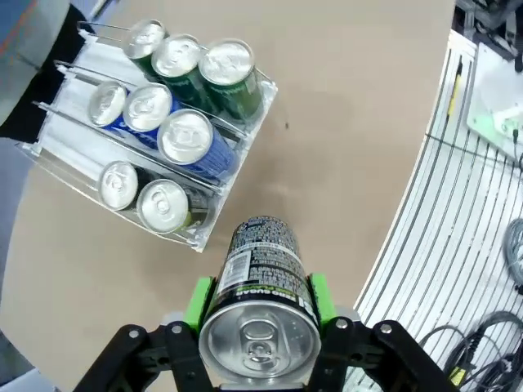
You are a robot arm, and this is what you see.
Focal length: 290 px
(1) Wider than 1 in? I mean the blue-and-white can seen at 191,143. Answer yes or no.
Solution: yes
